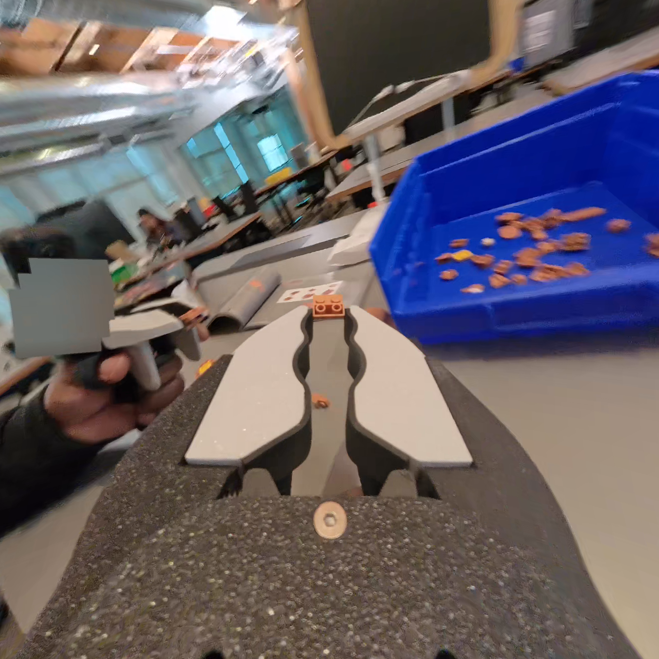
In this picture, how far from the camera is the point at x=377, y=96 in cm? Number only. 48.0
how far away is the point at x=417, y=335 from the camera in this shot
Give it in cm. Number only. 21.6
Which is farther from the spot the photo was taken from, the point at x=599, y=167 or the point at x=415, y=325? point at x=599, y=167
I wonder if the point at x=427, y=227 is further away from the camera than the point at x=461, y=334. Yes
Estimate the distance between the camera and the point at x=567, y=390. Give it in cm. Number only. 16.6
